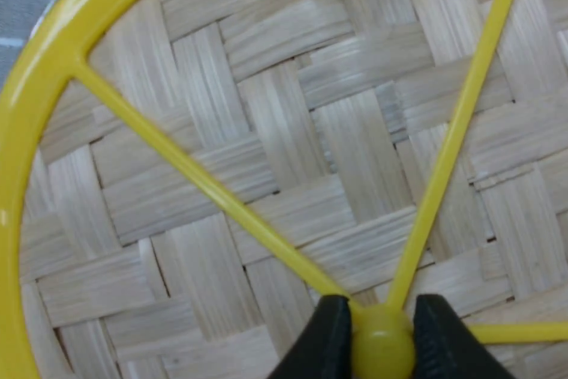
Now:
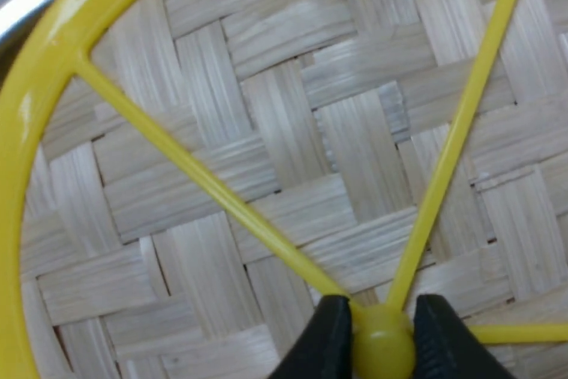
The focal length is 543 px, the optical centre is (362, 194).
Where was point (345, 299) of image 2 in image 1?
on the gripper
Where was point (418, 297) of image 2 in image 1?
on the gripper
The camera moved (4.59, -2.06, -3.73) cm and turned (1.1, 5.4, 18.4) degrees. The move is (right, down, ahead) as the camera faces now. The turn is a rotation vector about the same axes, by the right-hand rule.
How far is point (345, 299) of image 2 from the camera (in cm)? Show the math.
In image 1: it moves with the camera, so can't triangulate
Depth ≈ 11.1 cm
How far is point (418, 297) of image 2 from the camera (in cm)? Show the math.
In image 1: it moves with the camera, so can't triangulate
Depth ≈ 11.4 cm
